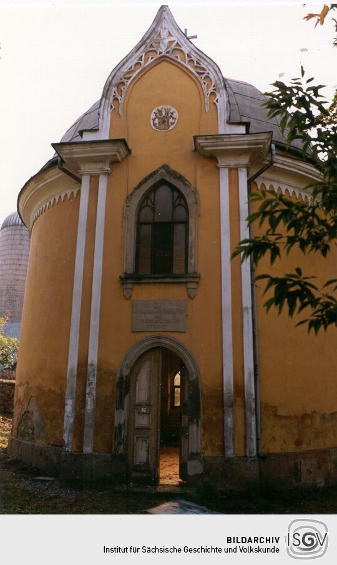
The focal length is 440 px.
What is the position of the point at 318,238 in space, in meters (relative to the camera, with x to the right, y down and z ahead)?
(1.47, -0.43, 4.30)

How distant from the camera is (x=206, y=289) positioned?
9.09 meters

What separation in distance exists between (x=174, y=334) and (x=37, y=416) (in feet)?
12.7

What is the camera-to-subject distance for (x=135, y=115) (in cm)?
1021

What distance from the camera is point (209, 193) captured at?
955 centimetres

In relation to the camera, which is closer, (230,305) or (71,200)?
(230,305)

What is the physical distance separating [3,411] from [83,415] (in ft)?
30.7

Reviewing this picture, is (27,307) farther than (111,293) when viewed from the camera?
Yes

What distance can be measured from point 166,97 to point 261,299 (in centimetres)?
514

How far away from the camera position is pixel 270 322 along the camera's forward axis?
9234mm

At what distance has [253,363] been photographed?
865 cm

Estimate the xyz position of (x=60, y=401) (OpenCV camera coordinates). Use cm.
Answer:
(-235, 260, 960)

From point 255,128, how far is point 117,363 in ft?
22.7

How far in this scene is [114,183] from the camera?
993cm

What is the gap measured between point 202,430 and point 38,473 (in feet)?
12.4

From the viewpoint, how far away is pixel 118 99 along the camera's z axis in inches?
407

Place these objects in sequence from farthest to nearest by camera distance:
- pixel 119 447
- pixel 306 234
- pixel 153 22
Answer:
pixel 153 22
pixel 119 447
pixel 306 234

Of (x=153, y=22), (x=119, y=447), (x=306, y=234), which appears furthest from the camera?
(x=153, y=22)

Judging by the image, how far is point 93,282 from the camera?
9.39 m

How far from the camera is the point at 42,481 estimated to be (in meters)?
8.89

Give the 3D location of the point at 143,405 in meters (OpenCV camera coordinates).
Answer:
(-0.52, 2.51, 9.02)

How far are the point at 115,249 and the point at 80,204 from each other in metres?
1.38
